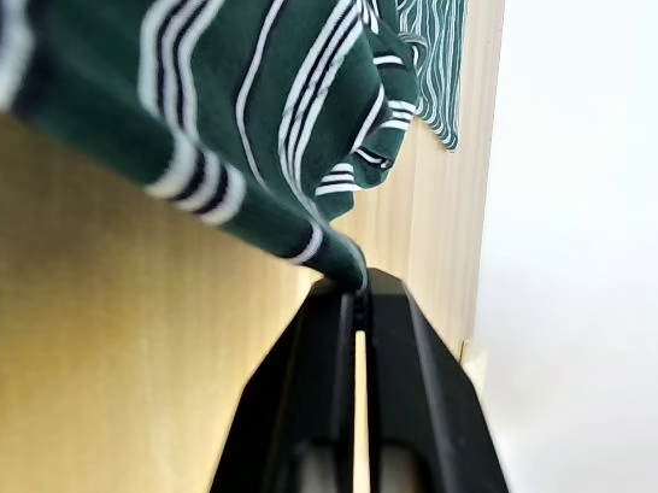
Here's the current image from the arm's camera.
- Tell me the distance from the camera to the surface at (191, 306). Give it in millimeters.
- 110 millimetres
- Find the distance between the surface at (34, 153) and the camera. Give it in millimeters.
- 73 millimetres
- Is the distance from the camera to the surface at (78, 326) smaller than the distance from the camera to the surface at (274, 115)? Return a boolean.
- True
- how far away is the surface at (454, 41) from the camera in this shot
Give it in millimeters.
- 317 millimetres
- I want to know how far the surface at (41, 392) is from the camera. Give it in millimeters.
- 79 millimetres
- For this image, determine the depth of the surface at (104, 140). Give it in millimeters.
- 74 millimetres
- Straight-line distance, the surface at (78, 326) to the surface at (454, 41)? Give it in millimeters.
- 345 millimetres
